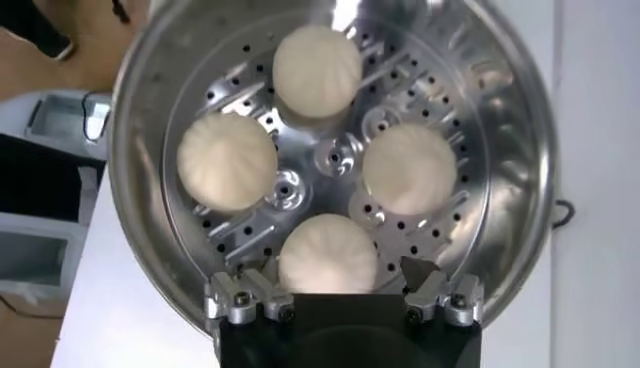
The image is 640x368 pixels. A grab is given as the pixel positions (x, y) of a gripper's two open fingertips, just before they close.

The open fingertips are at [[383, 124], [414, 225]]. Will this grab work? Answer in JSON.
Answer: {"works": true}

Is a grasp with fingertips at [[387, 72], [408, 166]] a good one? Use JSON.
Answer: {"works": false, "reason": "finger_hits_object"}

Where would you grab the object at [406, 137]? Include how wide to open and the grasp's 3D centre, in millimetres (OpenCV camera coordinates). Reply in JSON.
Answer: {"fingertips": [[377, 127], [432, 218]], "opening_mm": 90, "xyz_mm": [68, -13, 280]}

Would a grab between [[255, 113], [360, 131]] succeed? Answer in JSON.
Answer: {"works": false, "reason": "misses"}

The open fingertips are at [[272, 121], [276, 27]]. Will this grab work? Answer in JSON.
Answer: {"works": false, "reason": "slips"}

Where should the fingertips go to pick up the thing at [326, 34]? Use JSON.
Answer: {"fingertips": [[263, 70], [366, 89]]}

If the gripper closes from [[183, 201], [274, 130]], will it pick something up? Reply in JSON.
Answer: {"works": false, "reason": "blocked"}

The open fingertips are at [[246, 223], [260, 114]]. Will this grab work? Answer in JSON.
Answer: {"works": true}

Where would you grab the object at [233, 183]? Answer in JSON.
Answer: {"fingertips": [[220, 222], [229, 110]]}

